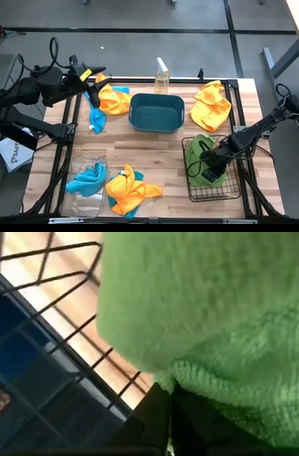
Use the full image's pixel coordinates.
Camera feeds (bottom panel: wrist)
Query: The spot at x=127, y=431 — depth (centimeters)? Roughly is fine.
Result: Looks like 7 cm.
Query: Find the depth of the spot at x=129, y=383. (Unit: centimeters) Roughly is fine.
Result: Approximately 25 cm.
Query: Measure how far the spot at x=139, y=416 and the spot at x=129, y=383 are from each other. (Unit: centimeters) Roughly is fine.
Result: ~18 cm
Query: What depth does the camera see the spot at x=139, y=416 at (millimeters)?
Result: 74 mm or so.
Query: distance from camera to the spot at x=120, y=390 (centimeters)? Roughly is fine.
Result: Looks like 27 cm.
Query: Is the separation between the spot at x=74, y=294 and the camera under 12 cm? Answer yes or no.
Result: no
